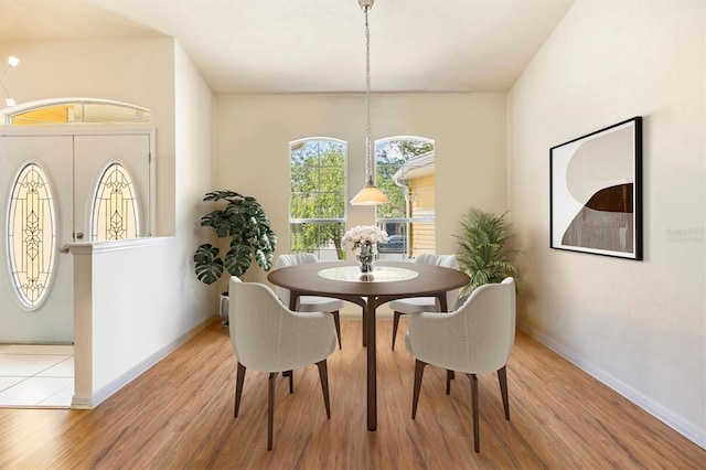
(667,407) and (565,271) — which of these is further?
(565,271)

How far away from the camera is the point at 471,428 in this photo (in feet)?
6.60

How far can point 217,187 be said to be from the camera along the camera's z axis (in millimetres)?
4301

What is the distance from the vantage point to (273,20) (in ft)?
10.2

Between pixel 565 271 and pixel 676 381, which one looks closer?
pixel 676 381

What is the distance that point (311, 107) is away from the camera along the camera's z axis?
4281mm

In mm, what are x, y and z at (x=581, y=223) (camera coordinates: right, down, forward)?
(1919, -97, 2848)

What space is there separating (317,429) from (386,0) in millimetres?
3273

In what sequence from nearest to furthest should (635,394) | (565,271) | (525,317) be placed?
1. (635,394)
2. (565,271)
3. (525,317)

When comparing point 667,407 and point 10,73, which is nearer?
point 667,407

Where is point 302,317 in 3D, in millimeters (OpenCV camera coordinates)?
(-284, 464, 1919)

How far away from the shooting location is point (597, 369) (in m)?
2.68

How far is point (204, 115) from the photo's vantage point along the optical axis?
4020mm

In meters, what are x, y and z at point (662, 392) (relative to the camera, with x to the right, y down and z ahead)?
(1.93, 0.98, 2.12)

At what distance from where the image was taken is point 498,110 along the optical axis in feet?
13.9

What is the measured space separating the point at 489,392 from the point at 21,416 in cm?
310

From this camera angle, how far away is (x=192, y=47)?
3.47 meters

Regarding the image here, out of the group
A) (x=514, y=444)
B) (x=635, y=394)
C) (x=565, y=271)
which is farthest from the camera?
(x=565, y=271)

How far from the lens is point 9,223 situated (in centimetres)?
344

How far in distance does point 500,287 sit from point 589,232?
1477 mm

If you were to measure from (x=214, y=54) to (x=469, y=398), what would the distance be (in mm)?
3969

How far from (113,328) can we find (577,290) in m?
3.75

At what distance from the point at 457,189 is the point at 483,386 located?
2.43 meters
